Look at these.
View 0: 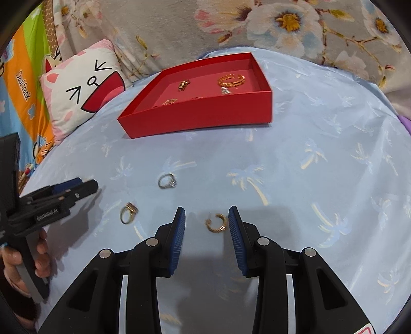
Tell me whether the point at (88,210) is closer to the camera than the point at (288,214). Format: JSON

{"result": false}

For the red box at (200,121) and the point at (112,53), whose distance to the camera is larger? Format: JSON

{"result": "point at (112,53)"}

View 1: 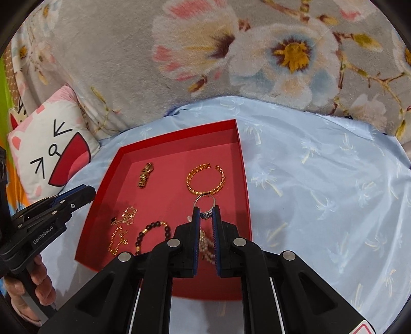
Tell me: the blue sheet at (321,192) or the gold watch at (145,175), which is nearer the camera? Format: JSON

{"result": "blue sheet"}

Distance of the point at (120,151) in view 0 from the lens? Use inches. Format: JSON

{"result_in": 9.5}

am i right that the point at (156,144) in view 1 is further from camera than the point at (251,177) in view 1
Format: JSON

{"result": true}

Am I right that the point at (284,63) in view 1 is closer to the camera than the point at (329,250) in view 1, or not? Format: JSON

{"result": false}

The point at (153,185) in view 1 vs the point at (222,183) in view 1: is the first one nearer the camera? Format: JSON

{"result": false}

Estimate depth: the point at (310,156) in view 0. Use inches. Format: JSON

{"result_in": 6.4}

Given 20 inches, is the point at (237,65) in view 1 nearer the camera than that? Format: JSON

{"result": true}

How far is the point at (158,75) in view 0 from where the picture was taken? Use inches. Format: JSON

{"result_in": 13.5}

